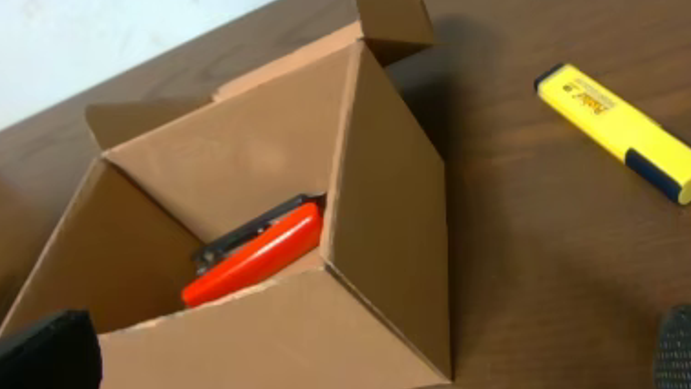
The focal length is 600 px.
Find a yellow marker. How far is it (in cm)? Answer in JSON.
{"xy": [677, 170], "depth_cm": 24.9}
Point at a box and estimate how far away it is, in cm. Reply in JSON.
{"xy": [328, 336], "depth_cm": 23.1}
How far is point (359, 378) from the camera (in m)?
0.257
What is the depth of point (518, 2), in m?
0.427
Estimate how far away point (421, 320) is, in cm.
24.8
